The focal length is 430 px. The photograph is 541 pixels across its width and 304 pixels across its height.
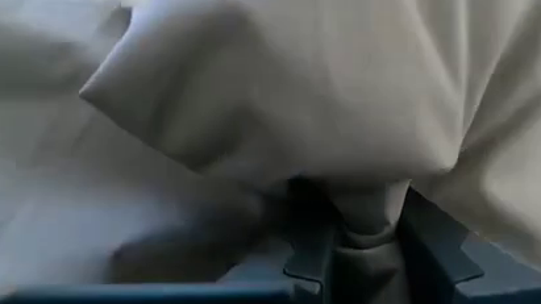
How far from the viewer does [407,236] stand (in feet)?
0.249

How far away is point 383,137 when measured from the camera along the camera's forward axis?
0.079 metres

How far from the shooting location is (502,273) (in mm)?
59

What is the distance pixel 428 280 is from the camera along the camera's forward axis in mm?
66

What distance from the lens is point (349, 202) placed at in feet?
0.273

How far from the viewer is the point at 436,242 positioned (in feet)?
0.225

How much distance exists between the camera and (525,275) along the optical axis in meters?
0.058

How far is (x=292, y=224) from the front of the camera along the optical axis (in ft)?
0.260

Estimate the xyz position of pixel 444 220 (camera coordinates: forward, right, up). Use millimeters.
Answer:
(77, 32, -13)

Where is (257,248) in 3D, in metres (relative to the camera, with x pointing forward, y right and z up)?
(0.071, -0.002, -0.015)

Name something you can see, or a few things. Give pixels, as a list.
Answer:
- tan cloth [324,55]
